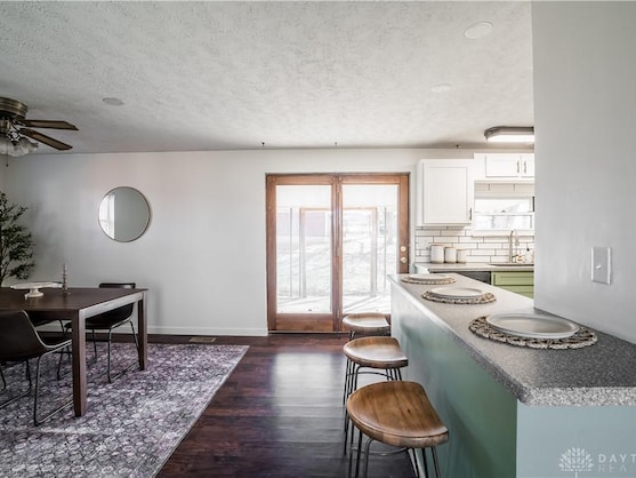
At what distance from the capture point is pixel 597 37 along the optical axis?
1.03 m

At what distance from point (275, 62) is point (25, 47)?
4.84 ft

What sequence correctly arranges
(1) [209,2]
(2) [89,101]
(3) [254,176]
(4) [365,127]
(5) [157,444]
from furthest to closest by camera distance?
(3) [254,176] > (4) [365,127] > (2) [89,101] > (5) [157,444] > (1) [209,2]

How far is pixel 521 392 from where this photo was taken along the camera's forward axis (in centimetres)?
68

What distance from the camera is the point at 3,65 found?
2077 mm

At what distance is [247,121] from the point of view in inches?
122

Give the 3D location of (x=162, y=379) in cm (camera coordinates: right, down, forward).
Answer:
(-140, 126, 286)

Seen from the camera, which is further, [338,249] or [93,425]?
[338,249]

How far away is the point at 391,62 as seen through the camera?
2028mm

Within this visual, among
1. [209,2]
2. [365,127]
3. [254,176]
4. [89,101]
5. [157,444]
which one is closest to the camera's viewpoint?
[209,2]

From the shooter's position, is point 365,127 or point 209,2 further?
point 365,127

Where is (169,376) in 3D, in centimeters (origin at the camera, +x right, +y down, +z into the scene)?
(-136, 126, 291)

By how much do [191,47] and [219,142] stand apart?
193cm

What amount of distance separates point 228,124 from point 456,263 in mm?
2996

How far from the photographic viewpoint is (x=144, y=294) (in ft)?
10.1

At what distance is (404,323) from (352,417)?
117 centimetres

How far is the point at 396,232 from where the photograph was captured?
4.12 metres

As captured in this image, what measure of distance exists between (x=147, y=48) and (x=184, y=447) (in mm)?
2428

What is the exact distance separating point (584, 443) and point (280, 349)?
315 cm

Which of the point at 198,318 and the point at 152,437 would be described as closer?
the point at 152,437

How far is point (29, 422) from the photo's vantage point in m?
2.20

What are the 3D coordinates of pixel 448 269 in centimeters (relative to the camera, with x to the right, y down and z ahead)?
(140, 32, 339)

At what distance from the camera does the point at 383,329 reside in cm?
228
